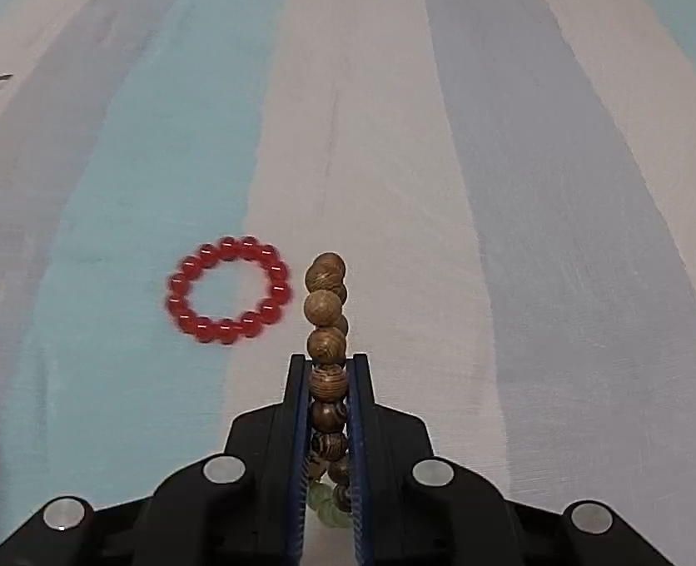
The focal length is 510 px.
Operator: Work out whether the surface at (660, 354) or the surface at (454, 134) is the more distant one.
Robot: surface at (454, 134)
Operator: Distance, the surface at (660, 354) to the surface at (239, 175)? Measure in inches. Digits only.
Robot: 12.1
Operator: depth of the surface at (136, 232)
Measure in inches. Digits only.
Robot: 13.1
Operator: Checking: how far is the surface at (136, 230) from my camera right now? Measure in inches. Digits only.
Robot: 13.1
